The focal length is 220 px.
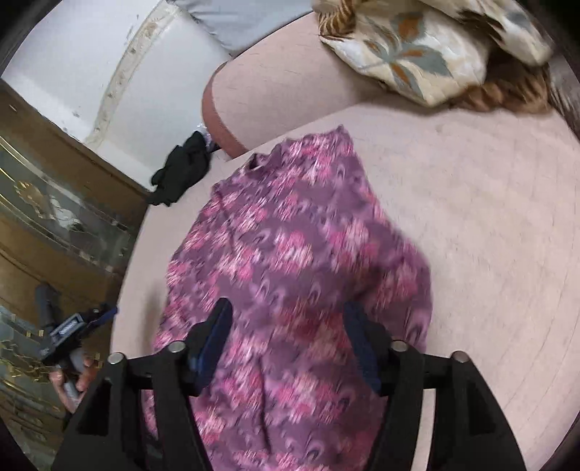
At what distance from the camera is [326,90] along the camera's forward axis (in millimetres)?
380

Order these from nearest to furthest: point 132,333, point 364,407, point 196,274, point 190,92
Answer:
point 364,407
point 196,274
point 132,333
point 190,92

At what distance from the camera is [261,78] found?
0.400 metres

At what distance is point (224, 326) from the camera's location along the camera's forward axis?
0.099 meters

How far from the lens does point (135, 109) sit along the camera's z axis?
73.0cm

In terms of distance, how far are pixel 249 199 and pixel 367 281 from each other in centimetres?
25.6

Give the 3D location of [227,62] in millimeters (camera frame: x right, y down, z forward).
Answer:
(-191, -562, 511)

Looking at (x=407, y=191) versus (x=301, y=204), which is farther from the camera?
(x=301, y=204)

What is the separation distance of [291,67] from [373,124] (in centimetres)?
22.0

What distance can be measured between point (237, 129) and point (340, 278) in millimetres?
466

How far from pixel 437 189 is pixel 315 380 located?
24.6 centimetres

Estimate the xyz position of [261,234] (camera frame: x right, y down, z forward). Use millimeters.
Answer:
(-41, -13, 334)

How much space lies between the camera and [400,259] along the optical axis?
0.201 metres

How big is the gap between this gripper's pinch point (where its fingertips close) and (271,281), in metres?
0.158

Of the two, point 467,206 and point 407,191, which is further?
point 407,191

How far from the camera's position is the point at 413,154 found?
24.7cm

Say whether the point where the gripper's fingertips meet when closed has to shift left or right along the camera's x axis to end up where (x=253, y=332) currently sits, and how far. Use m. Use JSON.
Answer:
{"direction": "left", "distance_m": 0.045}

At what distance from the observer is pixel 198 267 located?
390 millimetres

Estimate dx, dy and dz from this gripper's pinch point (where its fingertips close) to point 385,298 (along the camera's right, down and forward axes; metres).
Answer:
(0.088, 0.015, 0.060)

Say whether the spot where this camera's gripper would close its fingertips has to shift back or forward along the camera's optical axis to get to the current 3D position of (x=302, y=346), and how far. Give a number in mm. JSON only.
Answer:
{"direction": "forward", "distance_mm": 92}

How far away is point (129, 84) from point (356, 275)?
1.120m

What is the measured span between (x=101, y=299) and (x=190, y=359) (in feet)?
4.362

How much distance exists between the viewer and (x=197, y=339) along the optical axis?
0.080m

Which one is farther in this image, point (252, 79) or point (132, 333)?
point (132, 333)

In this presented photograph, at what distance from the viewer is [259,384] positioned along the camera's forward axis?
218 millimetres

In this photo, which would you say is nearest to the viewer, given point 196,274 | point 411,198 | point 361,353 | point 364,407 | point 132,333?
point 361,353

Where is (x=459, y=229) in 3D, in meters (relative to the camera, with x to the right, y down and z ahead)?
(0.172, -0.013, 0.178)
